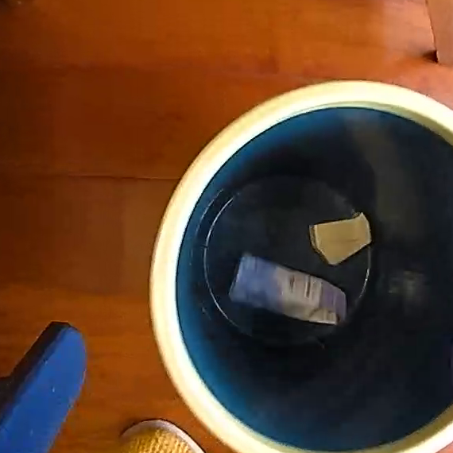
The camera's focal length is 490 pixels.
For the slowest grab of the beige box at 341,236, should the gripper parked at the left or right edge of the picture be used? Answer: left
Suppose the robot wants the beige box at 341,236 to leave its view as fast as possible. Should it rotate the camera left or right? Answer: left
